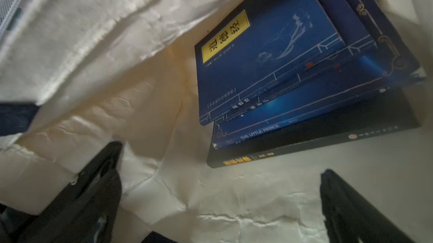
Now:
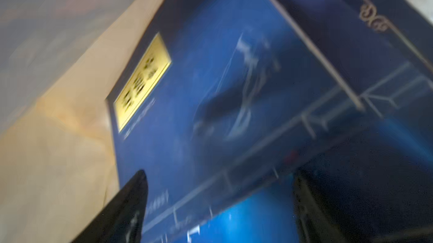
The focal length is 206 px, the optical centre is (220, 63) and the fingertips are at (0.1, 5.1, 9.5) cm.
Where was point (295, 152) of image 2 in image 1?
[311, 59]
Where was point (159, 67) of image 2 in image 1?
[241, 27]
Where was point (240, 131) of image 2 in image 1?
[286, 54]
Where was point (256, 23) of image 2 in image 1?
[305, 7]
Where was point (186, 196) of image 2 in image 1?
[248, 87]
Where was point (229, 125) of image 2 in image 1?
[280, 52]
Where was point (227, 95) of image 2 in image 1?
[282, 39]
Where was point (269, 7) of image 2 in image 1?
[313, 0]
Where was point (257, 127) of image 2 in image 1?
[295, 52]
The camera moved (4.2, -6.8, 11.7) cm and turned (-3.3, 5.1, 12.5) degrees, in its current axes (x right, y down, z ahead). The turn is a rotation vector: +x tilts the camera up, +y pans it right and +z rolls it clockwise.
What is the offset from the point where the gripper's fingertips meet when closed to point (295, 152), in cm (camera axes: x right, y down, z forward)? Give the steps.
Match in image 1: (311, 59)
Lens distortion: small
Corrected for the turn = (311, 59) rotated by (3.3, -5.1, -12.5) degrees = (286, 30)
Disparity in y = 30 - 152 = -122 px
Pixels from centre = 30 - 63 = -33 px
Depth = (focal length * move down - pixels from centre * move ahead) / disparity = (206 * (-6.8) - (-33) * 11.7) / (-122) = (-1400.8 - (-386.1)) / (-122) = -1014.7 / (-122) = 8.3 cm
Right of the camera ≈ 3.0 cm
Down from the camera ≈ 3.4 cm
Offset = (right, down, depth) - fingertips = (3.0, 3.4, 8.3) - (0.1, 5.1, 9.5) = (2.9, -1.7, -1.2) cm
If I closed now, would that point be between the fingertips? no
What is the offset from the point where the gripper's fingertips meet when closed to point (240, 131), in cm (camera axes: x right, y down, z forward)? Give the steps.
Match in image 1: (286, 54)
Lens distortion: small
Corrected for the turn = (286, 54) rotated by (3.3, -5.1, -12.5) degrees = (262, 31)
Disparity in y = 31 - 131 = -100 px
Pixels from centre = 31 - 63 = -32 px
Depth = (focal length * move down - pixels from centre * move ahead) / disparity = (206 * (-6.8) - (-32) * 11.7) / (-100) = (-1400.8 - (-374.4)) / (-100) = -1026.4 / (-100) = 10.3 cm
Right of the camera ≈ 1.0 cm
Down from the camera ≈ 3.2 cm
Offset = (right, down, depth) - fingertips = (1.0, 3.2, 10.3) - (0.1, 5.1, 9.5) = (0.9, -1.9, 0.8) cm
If I closed now, would that point be between the fingertips? no
